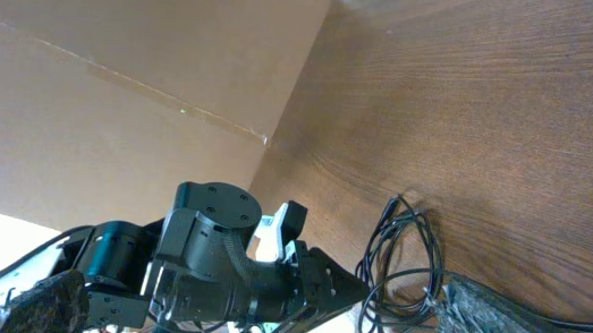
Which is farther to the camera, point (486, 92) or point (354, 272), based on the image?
point (354, 272)

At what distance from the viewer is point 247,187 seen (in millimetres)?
972

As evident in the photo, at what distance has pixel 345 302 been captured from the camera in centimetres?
35.2

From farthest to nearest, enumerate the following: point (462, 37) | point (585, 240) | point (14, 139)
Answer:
1. point (14, 139)
2. point (462, 37)
3. point (585, 240)

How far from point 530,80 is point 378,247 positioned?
0.23 meters

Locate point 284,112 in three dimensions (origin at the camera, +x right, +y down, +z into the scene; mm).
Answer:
(-34, -140, 955)

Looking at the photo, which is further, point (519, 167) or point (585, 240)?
point (519, 167)

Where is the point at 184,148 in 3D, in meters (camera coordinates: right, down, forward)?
(-0.280, -0.044, 0.896)

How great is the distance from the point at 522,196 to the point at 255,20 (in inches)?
29.24

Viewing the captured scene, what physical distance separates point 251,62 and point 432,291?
0.71 metres

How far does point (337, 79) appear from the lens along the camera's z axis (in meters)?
0.73

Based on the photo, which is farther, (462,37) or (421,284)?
(462,37)

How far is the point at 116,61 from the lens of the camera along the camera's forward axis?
80.4 centimetres

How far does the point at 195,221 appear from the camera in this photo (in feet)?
0.88

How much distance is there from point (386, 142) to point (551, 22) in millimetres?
220

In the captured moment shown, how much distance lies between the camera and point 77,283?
87mm

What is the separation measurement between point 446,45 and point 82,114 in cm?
75.7

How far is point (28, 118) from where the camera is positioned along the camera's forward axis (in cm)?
76.8

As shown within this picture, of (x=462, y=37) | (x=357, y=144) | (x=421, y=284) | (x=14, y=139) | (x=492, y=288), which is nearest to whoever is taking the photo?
(x=492, y=288)

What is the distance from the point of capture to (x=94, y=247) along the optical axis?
28.6 cm

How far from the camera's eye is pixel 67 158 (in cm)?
81.1

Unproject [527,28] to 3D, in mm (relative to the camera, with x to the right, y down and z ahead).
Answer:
(223, -134, 368)

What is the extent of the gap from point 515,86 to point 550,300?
0.19 m
